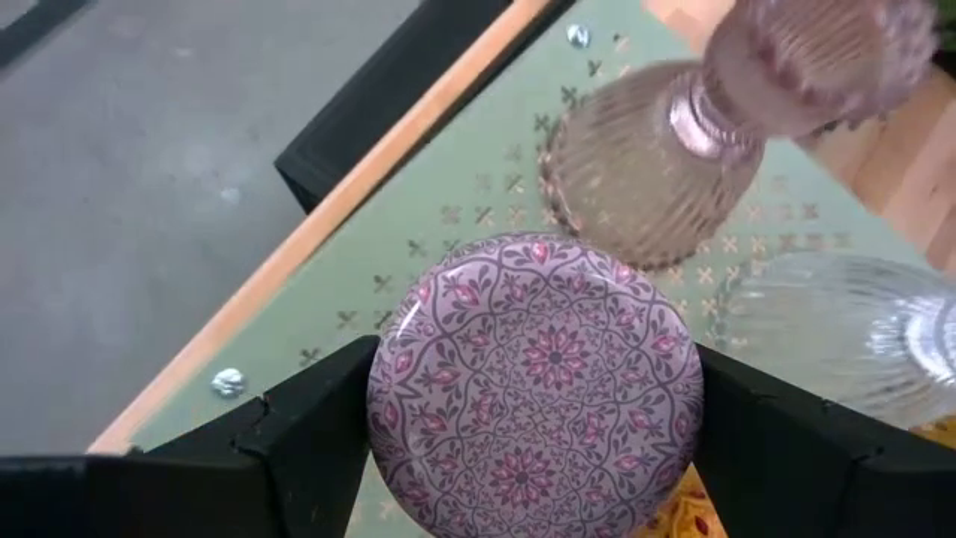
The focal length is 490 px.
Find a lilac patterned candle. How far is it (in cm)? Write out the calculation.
Position in the image: (535, 381)
Endpoints: (369, 386), (701, 386)
Span in the image = 701 - 369 = 332 px
Actual span ≈ 6.0 cm
Depth = focal length × actual span / span in the image = 490 × 6.0 / 332 = 8.9 cm
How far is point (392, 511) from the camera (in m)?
0.160
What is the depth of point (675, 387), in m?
0.087
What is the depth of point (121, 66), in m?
1.216
